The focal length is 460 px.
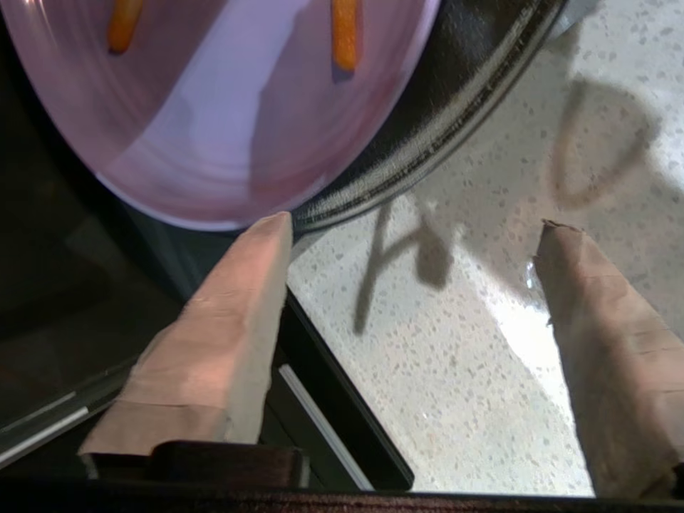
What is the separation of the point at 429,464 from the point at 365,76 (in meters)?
0.24

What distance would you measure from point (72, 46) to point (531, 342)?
25.1cm

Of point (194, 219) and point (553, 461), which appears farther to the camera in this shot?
point (553, 461)

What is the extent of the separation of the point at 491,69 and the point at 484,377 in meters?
0.17

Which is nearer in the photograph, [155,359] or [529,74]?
[155,359]

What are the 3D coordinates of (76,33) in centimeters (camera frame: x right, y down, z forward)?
(-11.2, -9.4, 20.0)

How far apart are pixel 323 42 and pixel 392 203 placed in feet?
0.32

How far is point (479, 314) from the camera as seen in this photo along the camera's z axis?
23.7 centimetres

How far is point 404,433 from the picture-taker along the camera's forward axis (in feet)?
0.95

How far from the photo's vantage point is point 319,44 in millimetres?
162

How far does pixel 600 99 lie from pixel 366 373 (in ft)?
0.65

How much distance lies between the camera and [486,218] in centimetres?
21.8

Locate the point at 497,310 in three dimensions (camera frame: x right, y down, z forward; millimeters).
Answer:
(81, 28, 231)

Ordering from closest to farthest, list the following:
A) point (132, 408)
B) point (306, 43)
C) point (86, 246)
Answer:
1. point (132, 408)
2. point (306, 43)
3. point (86, 246)

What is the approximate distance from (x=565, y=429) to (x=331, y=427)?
15.0cm

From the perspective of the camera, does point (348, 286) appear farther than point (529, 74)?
Yes

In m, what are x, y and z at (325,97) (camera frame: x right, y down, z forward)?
(-0.005, -0.056, 0.163)

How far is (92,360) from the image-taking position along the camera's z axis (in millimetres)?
210

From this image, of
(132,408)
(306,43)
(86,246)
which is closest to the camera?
(132,408)

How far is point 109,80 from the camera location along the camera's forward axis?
204 mm

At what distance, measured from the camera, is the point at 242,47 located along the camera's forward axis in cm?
17.8

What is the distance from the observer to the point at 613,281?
0.10 metres

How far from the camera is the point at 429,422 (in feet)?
0.91
